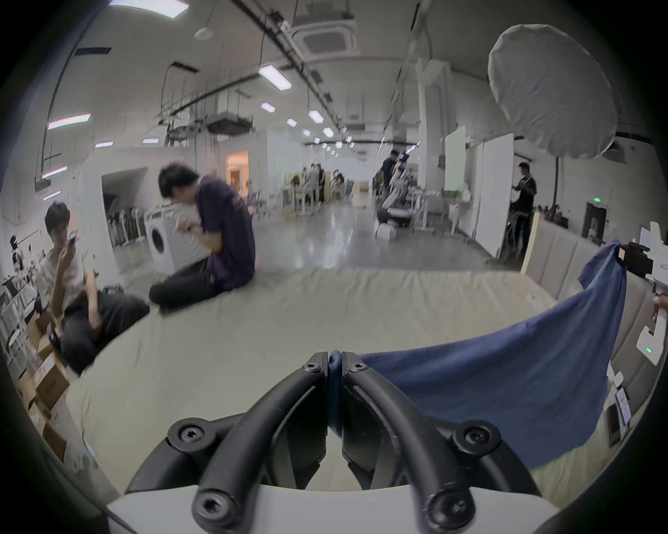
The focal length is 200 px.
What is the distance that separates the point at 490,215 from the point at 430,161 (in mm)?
3098

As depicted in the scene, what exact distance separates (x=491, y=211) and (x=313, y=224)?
11.067ft

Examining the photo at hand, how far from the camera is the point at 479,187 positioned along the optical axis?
2589 millimetres

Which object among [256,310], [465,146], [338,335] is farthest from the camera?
[465,146]

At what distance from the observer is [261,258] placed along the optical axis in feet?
8.418

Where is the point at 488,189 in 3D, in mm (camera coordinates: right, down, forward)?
(2367, -1208, 2294)

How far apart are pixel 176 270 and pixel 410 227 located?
3.981 metres

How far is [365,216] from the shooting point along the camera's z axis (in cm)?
477.0

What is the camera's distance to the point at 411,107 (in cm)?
490.8

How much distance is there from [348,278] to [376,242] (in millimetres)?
2196

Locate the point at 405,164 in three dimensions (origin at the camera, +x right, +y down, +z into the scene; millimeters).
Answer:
(1373, -2005, 3364)

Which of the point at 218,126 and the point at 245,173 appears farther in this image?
the point at 245,173

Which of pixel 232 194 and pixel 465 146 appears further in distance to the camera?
pixel 465 146

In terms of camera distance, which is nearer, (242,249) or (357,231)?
(242,249)

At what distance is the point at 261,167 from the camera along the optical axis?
5812 millimetres

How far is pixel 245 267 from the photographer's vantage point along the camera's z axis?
2.819 ft

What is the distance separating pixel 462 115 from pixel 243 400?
7.303 metres

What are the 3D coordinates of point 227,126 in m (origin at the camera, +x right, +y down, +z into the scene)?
(-3.447, -4.573, 4.723)

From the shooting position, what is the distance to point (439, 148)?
4.341 meters

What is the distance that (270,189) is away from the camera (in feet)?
20.146

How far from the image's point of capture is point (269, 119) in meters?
5.437

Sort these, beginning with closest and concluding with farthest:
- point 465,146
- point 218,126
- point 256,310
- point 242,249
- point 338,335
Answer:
point 338,335 → point 256,310 → point 242,249 → point 465,146 → point 218,126

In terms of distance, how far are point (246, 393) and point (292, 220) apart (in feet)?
14.916
